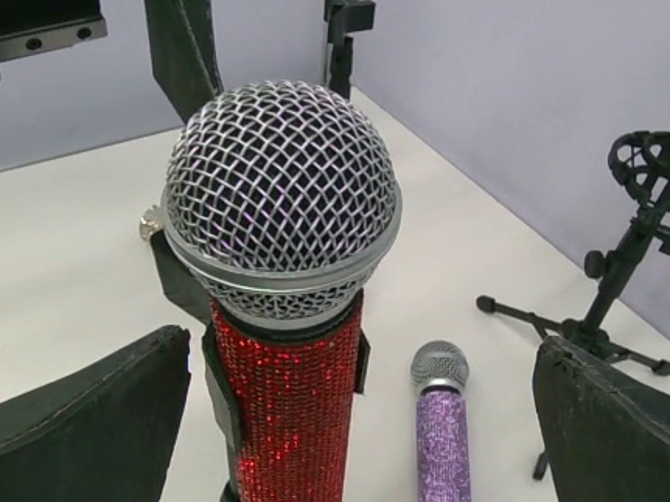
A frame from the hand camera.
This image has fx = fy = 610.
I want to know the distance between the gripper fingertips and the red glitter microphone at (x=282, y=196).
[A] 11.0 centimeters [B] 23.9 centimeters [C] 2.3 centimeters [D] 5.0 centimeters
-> D
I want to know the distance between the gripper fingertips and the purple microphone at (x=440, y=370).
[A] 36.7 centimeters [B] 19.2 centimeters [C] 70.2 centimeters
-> A
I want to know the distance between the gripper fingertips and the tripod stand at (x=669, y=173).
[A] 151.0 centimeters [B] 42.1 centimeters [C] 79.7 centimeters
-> B
